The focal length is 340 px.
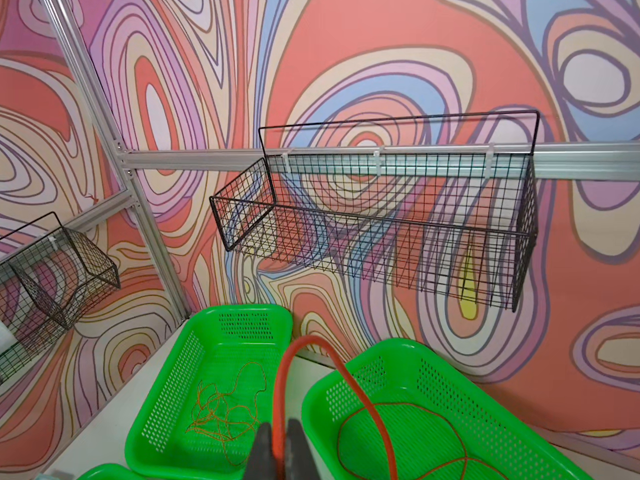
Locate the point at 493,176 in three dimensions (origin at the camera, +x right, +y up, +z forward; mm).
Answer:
(204, 72, 440)

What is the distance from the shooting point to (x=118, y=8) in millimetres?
584

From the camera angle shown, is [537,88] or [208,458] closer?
[537,88]

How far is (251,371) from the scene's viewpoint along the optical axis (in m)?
0.76

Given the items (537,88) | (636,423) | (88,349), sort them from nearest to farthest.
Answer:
(537,88)
(636,423)
(88,349)

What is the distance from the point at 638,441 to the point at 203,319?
80.8 cm

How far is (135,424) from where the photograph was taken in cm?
57.4

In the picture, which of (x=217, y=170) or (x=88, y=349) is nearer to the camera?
(x=217, y=170)

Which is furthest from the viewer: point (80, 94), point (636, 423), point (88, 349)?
point (88, 349)

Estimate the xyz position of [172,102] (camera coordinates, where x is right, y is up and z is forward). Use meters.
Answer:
(-0.297, 0.257, 0.639)

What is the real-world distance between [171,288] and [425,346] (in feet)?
2.26

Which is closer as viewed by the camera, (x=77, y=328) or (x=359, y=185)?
(x=359, y=185)

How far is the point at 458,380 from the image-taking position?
0.59 meters

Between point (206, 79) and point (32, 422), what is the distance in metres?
0.77

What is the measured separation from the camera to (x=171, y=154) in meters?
0.67

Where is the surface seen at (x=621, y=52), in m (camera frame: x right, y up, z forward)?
(0.296, 0.175, 0.385)

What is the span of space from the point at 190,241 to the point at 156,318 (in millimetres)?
255

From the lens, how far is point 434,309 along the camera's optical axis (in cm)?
62.3

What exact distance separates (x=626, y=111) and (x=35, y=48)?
92.3 centimetres

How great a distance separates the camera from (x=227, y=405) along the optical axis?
27.12 inches

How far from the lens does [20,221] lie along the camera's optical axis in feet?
1.94

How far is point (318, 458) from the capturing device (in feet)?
1.95

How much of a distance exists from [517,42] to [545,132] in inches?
4.06
